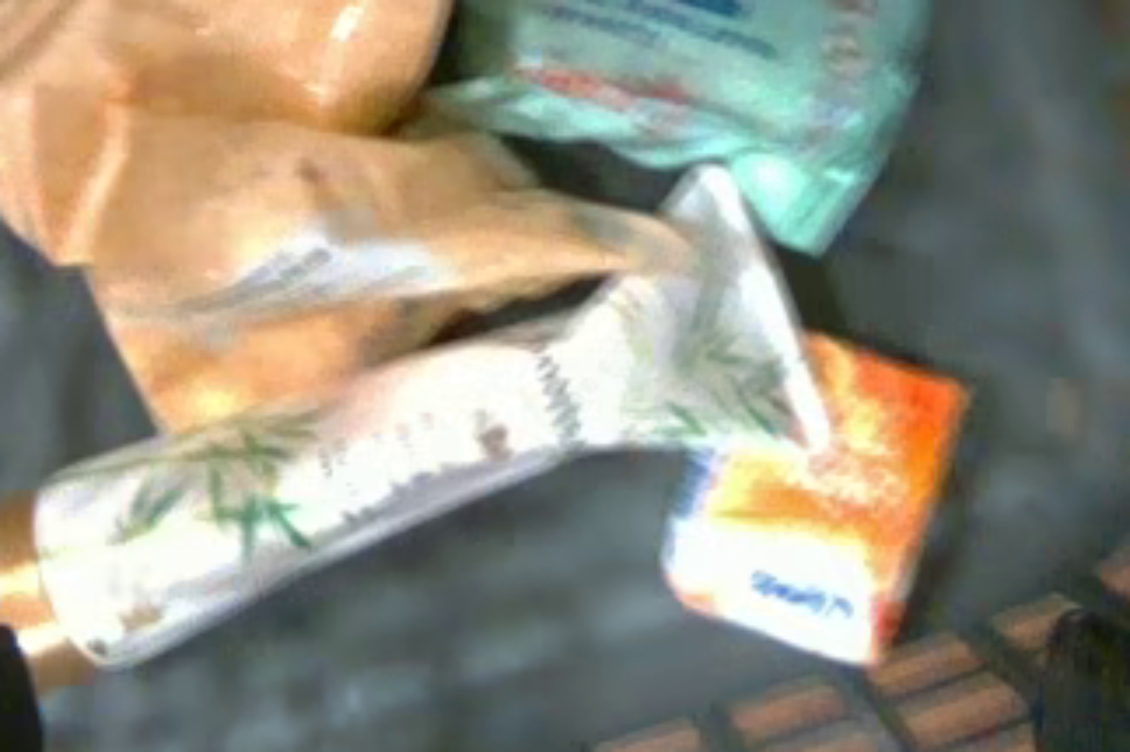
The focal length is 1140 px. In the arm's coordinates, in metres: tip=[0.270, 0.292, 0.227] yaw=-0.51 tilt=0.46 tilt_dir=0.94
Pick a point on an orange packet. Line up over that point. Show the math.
Orange packet: pixel (795, 529)
Where the gripper would land: (498, 435)
Offset right in the picture: about 0.075 m
Offset up in the picture: about -0.028 m
Picture right, in the arm's axes = (cos(yaw), sin(yaw)) = (cos(-0.51), sin(-0.51)) = (0.873, -0.488)
Picture up, in the arm's axes = (-sin(yaw), cos(yaw)) = (0.488, 0.873)
Move = offset right * picture right + offset up * picture up = 0.075 * (0.873, -0.488) + (-0.028) * (0.488, 0.873) = (0.052, -0.061) m
Target = tip + move = (0.270, 0.292) + (0.052, -0.061) = (0.322, 0.231) m
Distance to move = sqrt(0.052^2 + (-0.061)^2) = 0.080 m
Already lined up (within 0.02 m)? 0.080 >= 0.02, so no
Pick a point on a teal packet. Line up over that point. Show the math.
Teal packet: pixel (669, 36)
Where the gripper would land: (498, 435)
Offset right in the picture: about 0.040 m
Offset up in the picture: about 0.094 m
Picture right, in the arm's axes = (cos(yaw), sin(yaw)) = (cos(-0.51), sin(-0.51)) = (0.873, -0.488)
Picture up, in the arm's axes = (-sin(yaw), cos(yaw)) = (0.488, 0.873)
Move = offset right * picture right + offset up * picture up = 0.040 * (0.873, -0.488) + 0.094 * (0.488, 0.873) = (0.081, 0.063) m
Target = tip + move = (0.270, 0.292) + (0.081, 0.063) = (0.351, 0.355) m
Distance to move = sqrt(0.081^2 + 0.063^2) = 0.103 m
Already lined up (within 0.02 m)? 0.103 >= 0.02, so no
